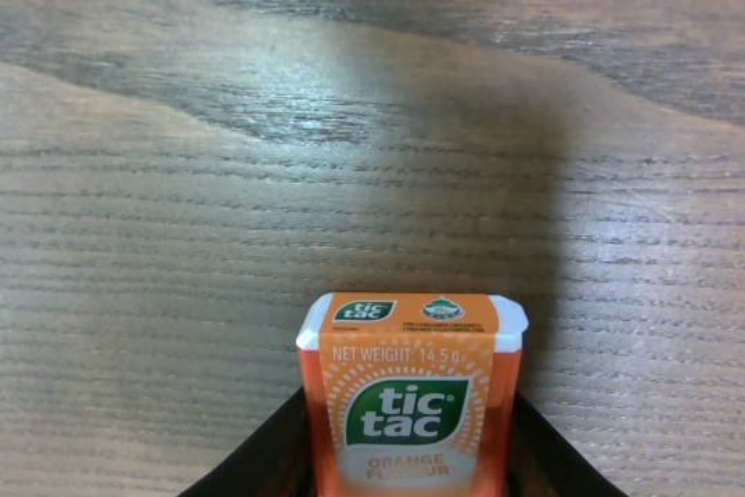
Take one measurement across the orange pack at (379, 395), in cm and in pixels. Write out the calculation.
Actual span ≈ 3.5 cm
Endpoints: (306, 395), (513, 395)
Apparent span = 513 - 306 = 207 px
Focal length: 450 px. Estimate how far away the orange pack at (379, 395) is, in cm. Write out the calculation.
Depth = focal length × actual span / apparent span = 450 × 3.5 / 207 = 7.6 cm
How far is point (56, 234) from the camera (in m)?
0.089
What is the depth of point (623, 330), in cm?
9.1
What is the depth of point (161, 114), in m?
0.080
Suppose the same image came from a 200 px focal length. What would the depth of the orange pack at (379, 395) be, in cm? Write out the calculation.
Depth = focal length × actual span / apparent span = 200 × 3.5 / 207 = 3.4 cm
